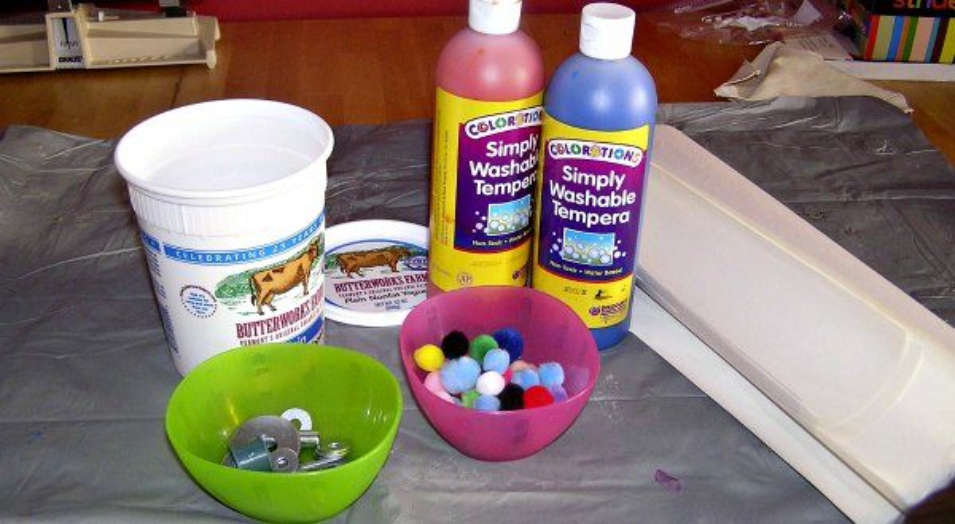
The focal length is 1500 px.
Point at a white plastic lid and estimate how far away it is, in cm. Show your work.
Position in the image: (374, 271)
Opposite edges: (333, 319), (416, 225)
Size in pixels = √((416 - 333)² + (319 - 225)²) = 125 px
Physical size ≈ 8.0 cm
Depth = focal length × physical size / size in pixels = 1500 × 8.0 / 125 = 96.0 cm
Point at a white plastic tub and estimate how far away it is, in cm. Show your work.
Position in the image: (231, 222)
Opposite edges: (222, 101), (241, 343)
Size in pixels = √((241 - 222)² + (343 - 101)²) = 243 px
Physical size ≈ 13.1 cm
Depth = focal length × physical size / size in pixels = 1500 × 13.1 / 243 = 80.9 cm
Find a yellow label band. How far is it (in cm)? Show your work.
Position in the image: (589, 218)
Opposite edges: (588, 325), (589, 129)
Size in pixels = √((589 - 588)² + (325 - 129)²) = 196 px
Physical size ≈ 11.1 cm
Depth = focal length × physical size / size in pixels = 1500 × 11.1 / 196 = 84.9 cm
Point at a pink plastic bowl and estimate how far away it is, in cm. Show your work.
Position in the image: (538, 348)
Opposite edges: (405, 320), (584, 405)
Size in pixels = √((584 - 405)² + (405 - 320)²) = 198 px
Physical size ≈ 11.2 cm
Depth = focal length × physical size / size in pixels = 1500 × 11.2 / 198 = 84.8 cm
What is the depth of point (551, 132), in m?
0.837
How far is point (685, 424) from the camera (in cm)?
85.3
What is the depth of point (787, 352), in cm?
82.1
